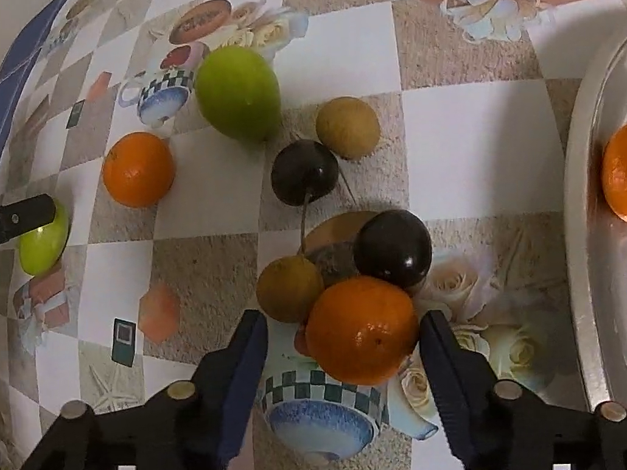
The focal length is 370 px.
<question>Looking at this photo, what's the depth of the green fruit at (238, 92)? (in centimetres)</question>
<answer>Roughly 14.7 centimetres.</answer>
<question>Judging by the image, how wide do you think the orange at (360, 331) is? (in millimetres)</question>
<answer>Roughly 35 millimetres.</answer>
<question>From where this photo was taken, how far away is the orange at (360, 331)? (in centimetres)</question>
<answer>Roughly 10.9 centimetres.</answer>
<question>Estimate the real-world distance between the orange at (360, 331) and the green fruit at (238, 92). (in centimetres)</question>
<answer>Roughly 10.8 centimetres.</answer>
